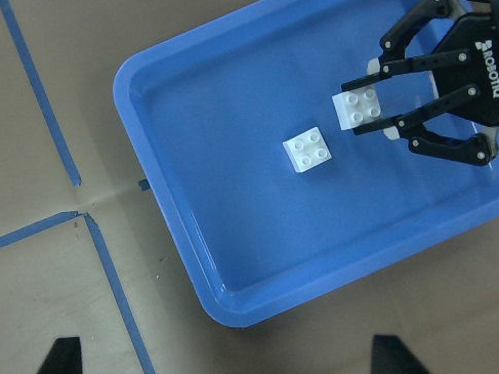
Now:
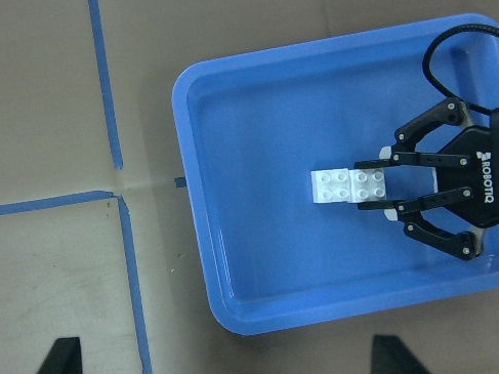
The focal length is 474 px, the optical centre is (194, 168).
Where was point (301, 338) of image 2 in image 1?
[304, 315]
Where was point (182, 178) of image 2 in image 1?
[145, 180]
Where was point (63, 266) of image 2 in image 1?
[43, 299]
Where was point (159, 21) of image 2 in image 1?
[83, 19]
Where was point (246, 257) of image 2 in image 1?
[230, 246]
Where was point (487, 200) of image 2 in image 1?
moved
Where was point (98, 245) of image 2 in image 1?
[75, 268]
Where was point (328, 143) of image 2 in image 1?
[288, 109]
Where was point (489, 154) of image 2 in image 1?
moved
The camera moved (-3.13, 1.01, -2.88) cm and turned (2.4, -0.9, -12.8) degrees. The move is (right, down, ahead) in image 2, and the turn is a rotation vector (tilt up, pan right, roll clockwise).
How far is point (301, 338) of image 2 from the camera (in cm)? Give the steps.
In image 1: (304, 315)
Lens distortion: small
Without the rotation = (304, 315) rotated by (-2.4, 0.9, 12.8) degrees = (275, 360)
Shift in x = 275 - 301 = -26 px
Pixels from centre = 275 - 194 = 81 px
Depth = (focal length · move right - pixels from centre · move ahead) / shift = (474 · (-3.13) - 81 · (-2.88)) / (-26) = (-1483.62 - (-233.28)) / (-26) = -1250.34 / (-26) = 48.1 cm
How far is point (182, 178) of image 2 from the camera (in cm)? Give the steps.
In image 1: (145, 180)
Lens distortion: small
Without the rotation = (145, 180) rotated by (-2.4, 0.9, 12.8) degrees = (149, 189)
Shift in x = 149 - 182 = -33 px
Pixels from centre = 149 - 194 = -45 px
Depth = (focal length · move right - pixels from centre · move ahead) / shift = (474 · (-3.13) - (-45) · (-2.88)) / (-33) = (-1483.62 - 129.6) / (-33) = -1613.22 / (-33) = 48.9 cm
